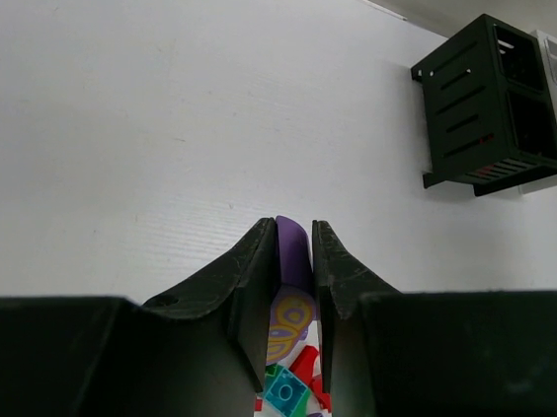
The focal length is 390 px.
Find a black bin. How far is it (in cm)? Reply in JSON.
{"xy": [492, 125], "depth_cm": 43.4}
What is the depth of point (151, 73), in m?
0.385
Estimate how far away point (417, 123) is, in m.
0.546
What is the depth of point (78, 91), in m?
0.348
